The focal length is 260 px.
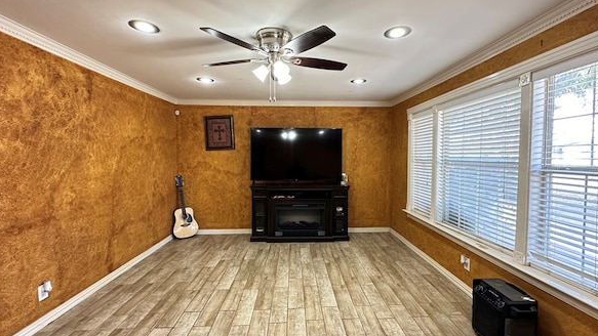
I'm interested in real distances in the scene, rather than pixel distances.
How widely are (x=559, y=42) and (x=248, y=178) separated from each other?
14.0 feet

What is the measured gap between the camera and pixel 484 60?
2405mm

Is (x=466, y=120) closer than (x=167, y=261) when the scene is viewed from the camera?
Yes

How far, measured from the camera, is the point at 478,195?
2.58m

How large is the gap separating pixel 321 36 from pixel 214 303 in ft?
8.34

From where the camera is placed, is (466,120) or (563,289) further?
(466,120)

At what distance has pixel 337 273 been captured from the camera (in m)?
3.21

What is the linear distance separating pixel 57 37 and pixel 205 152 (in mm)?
2699

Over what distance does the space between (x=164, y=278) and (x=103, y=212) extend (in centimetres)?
101

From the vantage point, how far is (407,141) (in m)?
4.10

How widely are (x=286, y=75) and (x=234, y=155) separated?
2.86 m

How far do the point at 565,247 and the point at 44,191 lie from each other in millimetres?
4024

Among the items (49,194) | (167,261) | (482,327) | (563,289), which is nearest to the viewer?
(563,289)

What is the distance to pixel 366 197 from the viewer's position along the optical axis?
486cm

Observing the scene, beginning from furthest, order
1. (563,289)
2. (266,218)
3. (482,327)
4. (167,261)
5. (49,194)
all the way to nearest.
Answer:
(266,218), (167,261), (49,194), (482,327), (563,289)

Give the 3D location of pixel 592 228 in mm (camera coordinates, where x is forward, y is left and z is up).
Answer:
(1546, -1806, -375)

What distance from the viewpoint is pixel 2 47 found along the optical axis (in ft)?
6.49

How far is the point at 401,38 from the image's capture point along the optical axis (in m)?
2.14

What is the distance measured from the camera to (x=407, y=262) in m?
3.45

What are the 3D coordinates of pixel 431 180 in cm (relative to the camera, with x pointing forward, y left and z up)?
(344, -178, -17)

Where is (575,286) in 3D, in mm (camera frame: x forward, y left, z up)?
(1626, -1787, -762)

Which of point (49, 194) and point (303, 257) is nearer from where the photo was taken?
point (49, 194)

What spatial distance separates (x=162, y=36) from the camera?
216cm
